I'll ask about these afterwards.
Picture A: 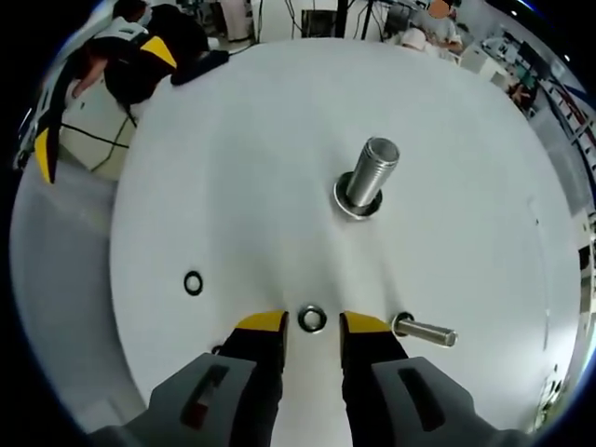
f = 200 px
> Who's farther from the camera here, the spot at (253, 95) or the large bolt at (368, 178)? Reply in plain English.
I'd go with the spot at (253, 95).
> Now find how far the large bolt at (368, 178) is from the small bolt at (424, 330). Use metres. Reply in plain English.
Just about 0.09 metres.
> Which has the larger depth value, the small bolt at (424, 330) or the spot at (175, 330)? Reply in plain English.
The spot at (175, 330) is further.
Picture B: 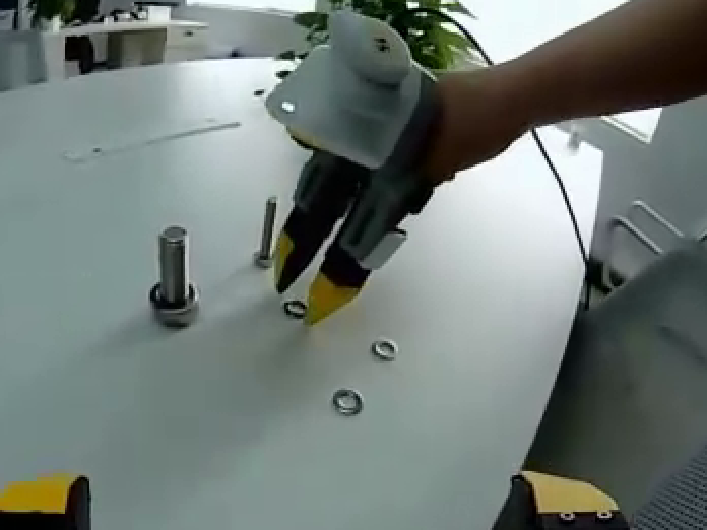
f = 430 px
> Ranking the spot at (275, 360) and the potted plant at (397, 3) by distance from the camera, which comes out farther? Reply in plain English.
The potted plant at (397, 3) is the farther one.
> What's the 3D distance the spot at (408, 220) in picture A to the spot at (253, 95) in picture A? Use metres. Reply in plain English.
It comes to 0.21 metres.
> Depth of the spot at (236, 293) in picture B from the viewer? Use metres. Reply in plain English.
0.32 metres.
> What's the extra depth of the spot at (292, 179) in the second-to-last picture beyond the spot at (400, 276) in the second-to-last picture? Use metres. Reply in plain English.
0.02 metres behind.
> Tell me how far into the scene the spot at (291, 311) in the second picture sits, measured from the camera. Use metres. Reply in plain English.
Roughly 0.31 metres.
